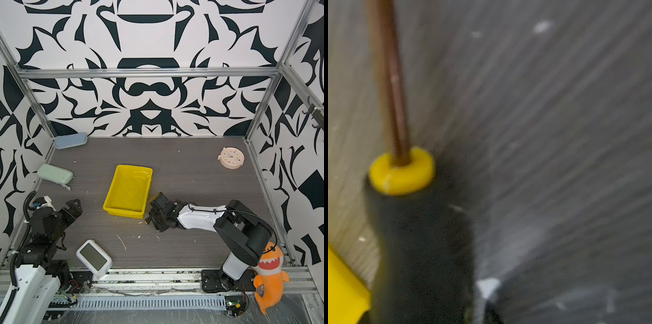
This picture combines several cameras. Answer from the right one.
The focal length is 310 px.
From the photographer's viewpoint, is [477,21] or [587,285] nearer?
[477,21]

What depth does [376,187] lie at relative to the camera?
61 millimetres

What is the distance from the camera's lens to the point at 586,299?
7.7 centimetres

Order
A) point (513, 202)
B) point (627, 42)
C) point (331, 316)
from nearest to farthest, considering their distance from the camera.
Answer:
point (627, 42), point (513, 202), point (331, 316)

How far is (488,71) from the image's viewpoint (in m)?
0.053

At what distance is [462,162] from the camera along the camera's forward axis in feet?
0.223

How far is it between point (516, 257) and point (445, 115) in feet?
0.126

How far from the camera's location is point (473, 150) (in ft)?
0.213

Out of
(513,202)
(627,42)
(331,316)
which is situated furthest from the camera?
(331,316)

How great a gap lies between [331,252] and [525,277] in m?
0.089

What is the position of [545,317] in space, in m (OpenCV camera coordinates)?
(0.014, 0.039, 0.087)

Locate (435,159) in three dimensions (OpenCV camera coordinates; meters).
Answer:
(-0.013, -0.001, 0.071)

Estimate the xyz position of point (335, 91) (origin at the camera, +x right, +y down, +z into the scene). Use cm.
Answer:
(-3.8, -1.6, 6.9)

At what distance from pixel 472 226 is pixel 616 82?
0.154 feet

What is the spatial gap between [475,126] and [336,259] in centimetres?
10.1

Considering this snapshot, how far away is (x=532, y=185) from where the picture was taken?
64mm

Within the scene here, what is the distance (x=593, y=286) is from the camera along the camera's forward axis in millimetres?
73

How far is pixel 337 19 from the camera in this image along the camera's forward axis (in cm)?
5.8

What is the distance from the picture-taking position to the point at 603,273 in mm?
70

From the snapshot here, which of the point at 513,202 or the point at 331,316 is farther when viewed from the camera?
the point at 331,316

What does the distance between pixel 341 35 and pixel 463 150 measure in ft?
0.115

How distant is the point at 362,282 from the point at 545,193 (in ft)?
0.344

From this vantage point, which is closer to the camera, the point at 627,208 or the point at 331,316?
the point at 627,208
